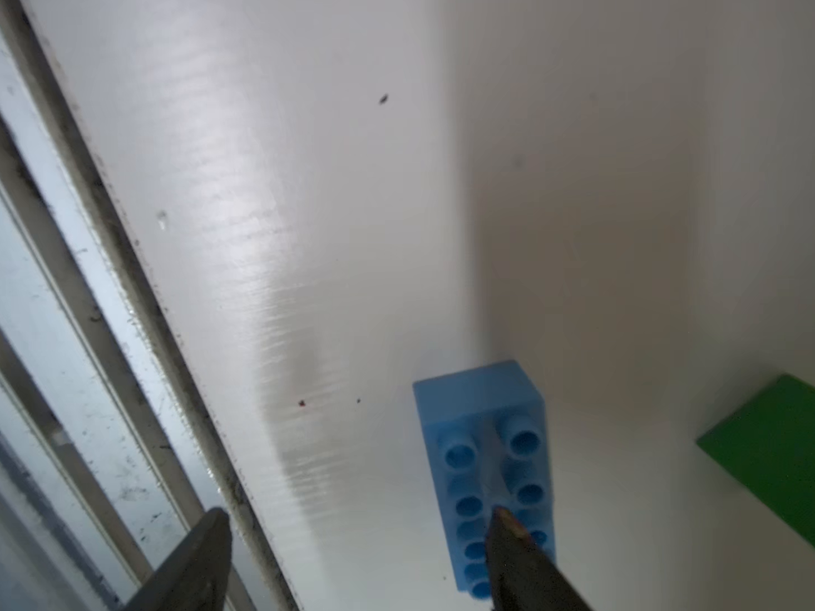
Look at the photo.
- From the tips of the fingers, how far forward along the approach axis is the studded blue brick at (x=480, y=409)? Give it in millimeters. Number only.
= 14
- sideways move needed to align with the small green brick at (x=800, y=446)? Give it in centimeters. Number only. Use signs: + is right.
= +12.0
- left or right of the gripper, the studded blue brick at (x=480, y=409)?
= right
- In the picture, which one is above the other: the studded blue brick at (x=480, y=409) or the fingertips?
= the studded blue brick at (x=480, y=409)
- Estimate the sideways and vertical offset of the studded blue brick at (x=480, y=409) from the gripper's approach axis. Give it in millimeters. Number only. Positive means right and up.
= [+31, +27]
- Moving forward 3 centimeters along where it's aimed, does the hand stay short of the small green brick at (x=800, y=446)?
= no
